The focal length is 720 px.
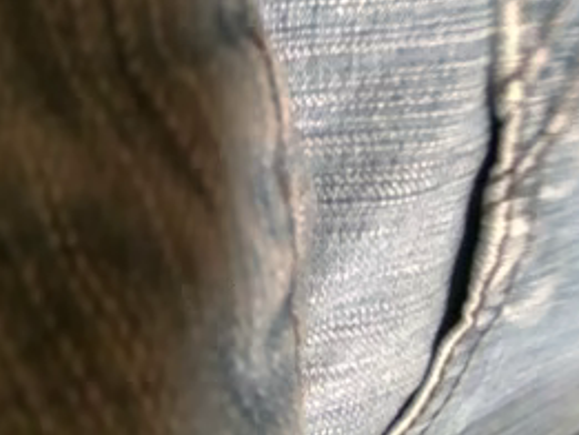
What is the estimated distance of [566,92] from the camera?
164mm

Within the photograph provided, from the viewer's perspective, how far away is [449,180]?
0.157 m

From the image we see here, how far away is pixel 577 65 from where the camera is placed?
16.2 centimetres

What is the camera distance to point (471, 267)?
17.0cm

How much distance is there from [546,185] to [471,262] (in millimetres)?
24

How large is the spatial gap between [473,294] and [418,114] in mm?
49

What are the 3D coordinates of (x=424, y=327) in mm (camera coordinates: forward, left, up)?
(170, -30, -25)

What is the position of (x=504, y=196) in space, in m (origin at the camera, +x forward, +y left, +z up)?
(0.166, -0.046, 0.005)

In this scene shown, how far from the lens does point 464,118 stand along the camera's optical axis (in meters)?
0.153

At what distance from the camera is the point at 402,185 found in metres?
0.152

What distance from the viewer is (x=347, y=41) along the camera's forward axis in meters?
0.136

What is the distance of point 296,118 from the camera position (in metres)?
0.138

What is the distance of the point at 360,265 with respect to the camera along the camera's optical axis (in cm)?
15.5

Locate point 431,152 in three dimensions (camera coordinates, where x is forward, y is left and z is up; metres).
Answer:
(0.152, -0.028, 0.013)
